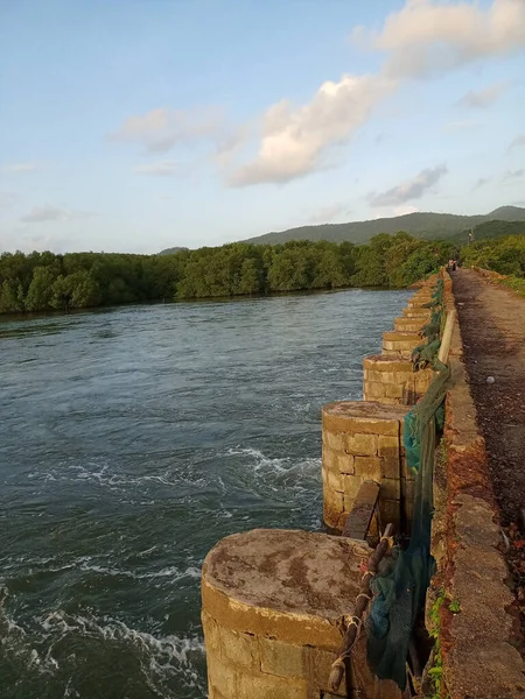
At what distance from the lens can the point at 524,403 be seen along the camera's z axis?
25.9 feet

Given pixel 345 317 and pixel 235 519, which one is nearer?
pixel 235 519

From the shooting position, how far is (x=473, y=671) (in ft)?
8.48

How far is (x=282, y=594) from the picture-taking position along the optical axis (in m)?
4.71

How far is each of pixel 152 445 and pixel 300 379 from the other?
8600 millimetres

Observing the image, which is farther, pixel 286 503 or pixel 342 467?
pixel 286 503

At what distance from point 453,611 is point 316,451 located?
11292 millimetres

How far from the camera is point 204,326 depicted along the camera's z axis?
45062mm

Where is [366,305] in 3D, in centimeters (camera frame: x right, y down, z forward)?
(1112, -466, 5619)

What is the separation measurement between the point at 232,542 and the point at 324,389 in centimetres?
1540

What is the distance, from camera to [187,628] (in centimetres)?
823

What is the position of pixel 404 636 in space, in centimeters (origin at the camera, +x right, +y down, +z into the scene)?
(120, 243, 445)

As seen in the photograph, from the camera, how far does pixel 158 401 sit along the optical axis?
20750 mm

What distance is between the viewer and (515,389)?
8719 millimetres

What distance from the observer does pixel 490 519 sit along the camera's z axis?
13.2ft

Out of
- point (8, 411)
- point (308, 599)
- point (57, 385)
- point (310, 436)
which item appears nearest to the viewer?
point (308, 599)

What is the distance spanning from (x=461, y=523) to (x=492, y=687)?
1.62 meters

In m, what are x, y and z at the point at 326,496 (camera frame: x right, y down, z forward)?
(1.13, 2.61, 9.34)

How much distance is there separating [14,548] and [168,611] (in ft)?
13.4

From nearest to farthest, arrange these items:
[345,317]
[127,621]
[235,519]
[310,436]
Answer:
[127,621] < [235,519] < [310,436] < [345,317]

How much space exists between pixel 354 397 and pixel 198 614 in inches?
464

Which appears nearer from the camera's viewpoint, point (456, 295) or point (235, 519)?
point (235, 519)

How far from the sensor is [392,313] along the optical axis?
4638cm
